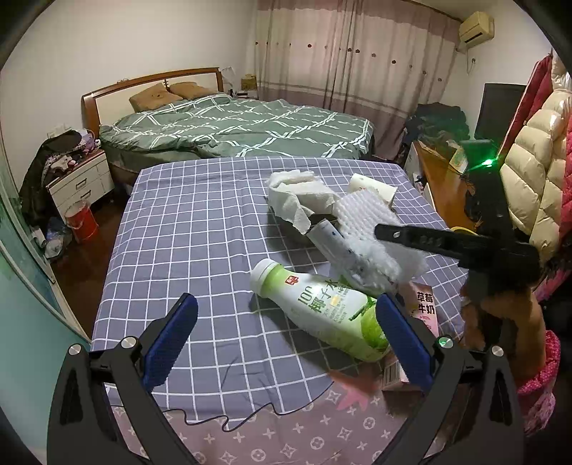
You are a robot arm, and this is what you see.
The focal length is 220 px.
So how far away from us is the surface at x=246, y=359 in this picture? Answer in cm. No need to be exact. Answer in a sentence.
I'd estimate 18 centimetres.
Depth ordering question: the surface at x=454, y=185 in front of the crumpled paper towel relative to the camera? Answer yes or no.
No.
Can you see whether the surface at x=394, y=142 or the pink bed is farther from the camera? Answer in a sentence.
I can't find the pink bed in this picture.
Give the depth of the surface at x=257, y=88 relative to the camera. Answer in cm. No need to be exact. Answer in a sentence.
Its depth is about 287 centimetres.
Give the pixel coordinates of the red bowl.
I can't answer that: there isn't a red bowl in the photo.
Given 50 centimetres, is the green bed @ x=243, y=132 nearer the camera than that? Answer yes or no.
No.
